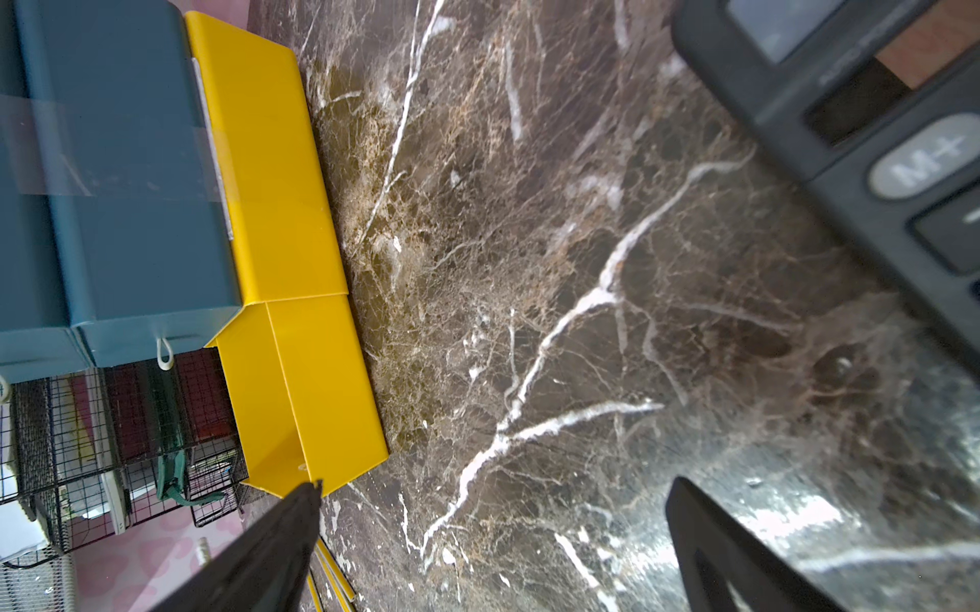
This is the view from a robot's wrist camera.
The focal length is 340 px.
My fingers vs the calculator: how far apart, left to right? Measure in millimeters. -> right: 80
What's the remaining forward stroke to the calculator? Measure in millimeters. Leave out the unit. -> 28
